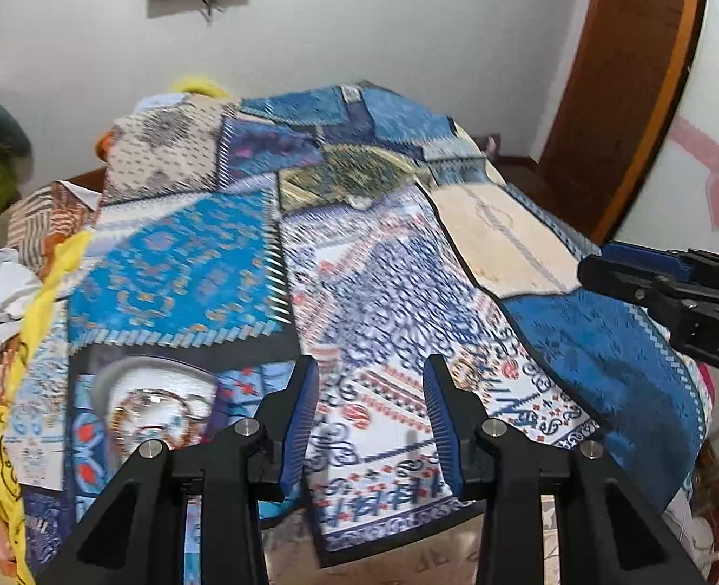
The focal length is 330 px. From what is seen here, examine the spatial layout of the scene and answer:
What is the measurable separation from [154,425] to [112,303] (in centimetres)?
13.0

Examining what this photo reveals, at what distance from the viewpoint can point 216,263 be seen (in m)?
0.29

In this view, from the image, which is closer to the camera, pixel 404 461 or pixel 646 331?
pixel 404 461

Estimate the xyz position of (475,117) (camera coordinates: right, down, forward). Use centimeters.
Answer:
(66.7, -101.5, 165.8)

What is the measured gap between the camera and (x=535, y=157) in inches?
77.95

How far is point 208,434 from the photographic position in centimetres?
17.9

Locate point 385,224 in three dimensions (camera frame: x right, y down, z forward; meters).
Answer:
(0.025, -0.065, 0.313)

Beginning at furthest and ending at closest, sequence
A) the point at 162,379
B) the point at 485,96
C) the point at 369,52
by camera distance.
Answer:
the point at 485,96 > the point at 369,52 > the point at 162,379

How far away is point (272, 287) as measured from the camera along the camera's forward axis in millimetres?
288

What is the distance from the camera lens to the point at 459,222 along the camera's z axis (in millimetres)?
347

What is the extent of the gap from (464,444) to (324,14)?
1.53m

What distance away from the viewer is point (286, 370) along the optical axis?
0.779 ft

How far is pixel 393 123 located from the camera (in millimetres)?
678

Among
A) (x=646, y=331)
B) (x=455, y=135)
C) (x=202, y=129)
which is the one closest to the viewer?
(x=646, y=331)

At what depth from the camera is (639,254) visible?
0.14 meters

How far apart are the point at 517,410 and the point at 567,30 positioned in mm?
2343

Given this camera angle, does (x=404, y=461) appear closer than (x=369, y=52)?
Yes

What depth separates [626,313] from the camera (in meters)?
0.27

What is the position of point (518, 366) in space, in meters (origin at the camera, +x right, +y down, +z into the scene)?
(0.110, 0.053, 0.209)

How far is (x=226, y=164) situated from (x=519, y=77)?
184.9 cm

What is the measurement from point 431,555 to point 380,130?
2.374 feet

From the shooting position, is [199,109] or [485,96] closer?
[199,109]

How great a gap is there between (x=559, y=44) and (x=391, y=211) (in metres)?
2.14
